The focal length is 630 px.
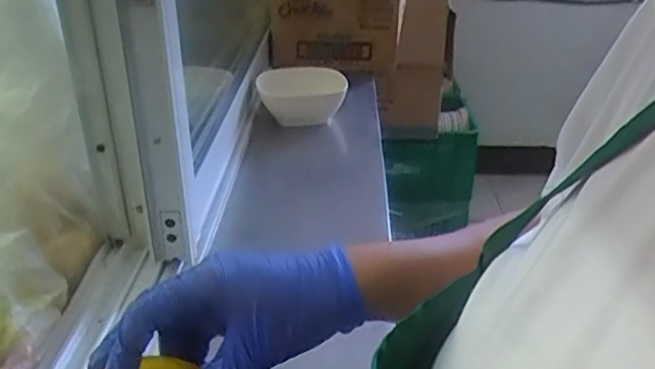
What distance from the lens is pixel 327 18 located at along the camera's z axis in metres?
1.18

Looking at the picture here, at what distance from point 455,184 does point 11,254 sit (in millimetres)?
1755

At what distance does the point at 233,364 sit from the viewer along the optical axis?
338 mm

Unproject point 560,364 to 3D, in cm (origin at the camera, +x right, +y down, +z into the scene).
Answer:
(7.6, 5.9, 20.5)

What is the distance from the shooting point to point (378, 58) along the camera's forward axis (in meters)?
1.19

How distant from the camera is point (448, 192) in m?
2.06

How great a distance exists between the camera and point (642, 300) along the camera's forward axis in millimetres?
190

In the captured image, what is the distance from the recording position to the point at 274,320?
0.34 meters

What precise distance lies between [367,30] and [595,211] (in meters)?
1.01

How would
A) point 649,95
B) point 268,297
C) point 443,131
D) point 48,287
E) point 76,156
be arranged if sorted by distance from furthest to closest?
point 443,131 → point 76,156 → point 48,287 → point 268,297 → point 649,95

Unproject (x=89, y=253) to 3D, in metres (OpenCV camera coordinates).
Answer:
(-0.224, 0.064, 0.587)

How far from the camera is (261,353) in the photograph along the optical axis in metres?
0.34

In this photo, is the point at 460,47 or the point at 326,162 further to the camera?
the point at 460,47

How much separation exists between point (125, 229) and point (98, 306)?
103 millimetres

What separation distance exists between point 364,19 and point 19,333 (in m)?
0.90

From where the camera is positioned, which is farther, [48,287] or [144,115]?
[144,115]

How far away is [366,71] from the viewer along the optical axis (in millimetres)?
1183

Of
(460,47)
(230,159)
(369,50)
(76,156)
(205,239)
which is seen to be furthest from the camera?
(460,47)

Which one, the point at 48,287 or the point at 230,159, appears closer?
the point at 48,287

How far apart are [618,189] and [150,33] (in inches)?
17.67

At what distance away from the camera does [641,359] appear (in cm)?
18.2

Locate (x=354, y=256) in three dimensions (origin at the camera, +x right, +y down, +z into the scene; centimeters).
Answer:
(1.6, 4.3, 37.1)

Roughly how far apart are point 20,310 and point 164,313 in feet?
0.57
